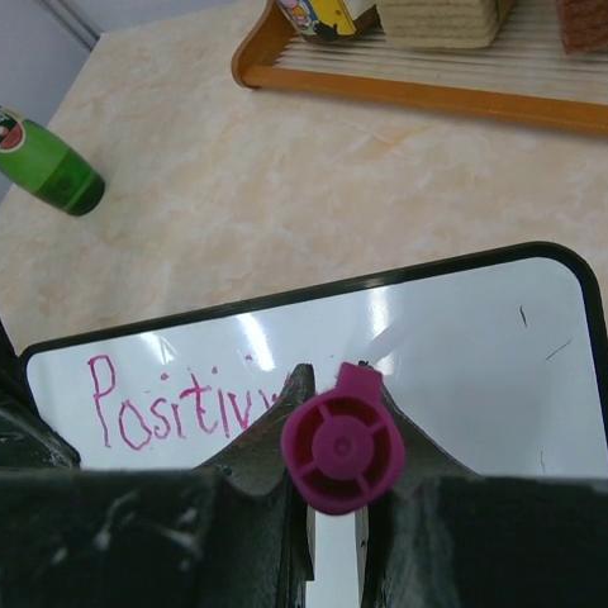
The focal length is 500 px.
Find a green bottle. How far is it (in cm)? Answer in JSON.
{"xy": [33, 157], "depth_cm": 50.6}
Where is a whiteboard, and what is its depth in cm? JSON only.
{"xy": [487, 345], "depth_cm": 18.8}
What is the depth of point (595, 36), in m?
0.358
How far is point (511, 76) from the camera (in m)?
0.401
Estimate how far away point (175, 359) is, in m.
0.238
